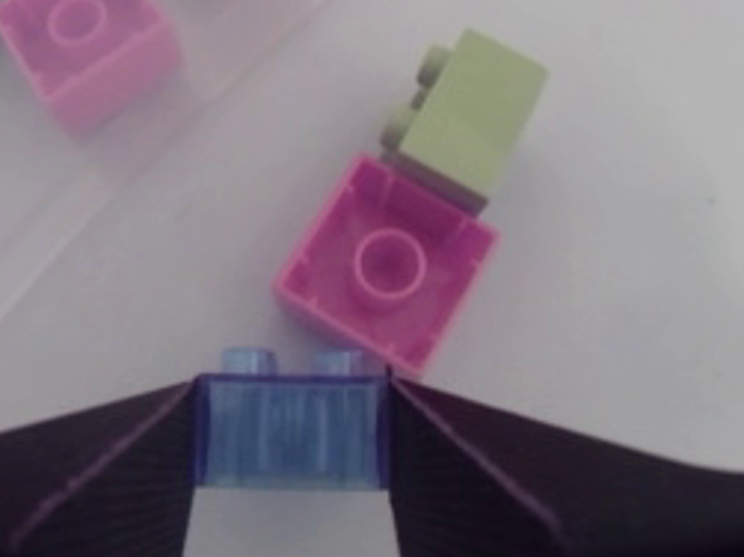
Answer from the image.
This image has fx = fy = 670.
Find the true width of the magenta brick near <380, 274>. Use cm. 3.2 centimetres
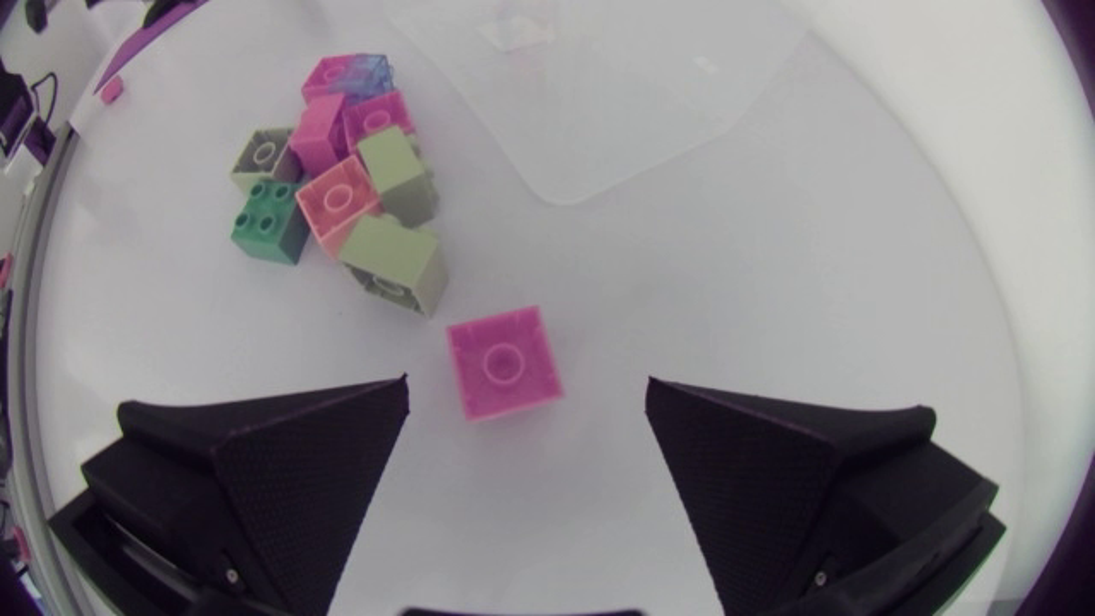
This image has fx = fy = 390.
Find the true width of the pink brick near <503, 361>. Use cm. 3.1 centimetres
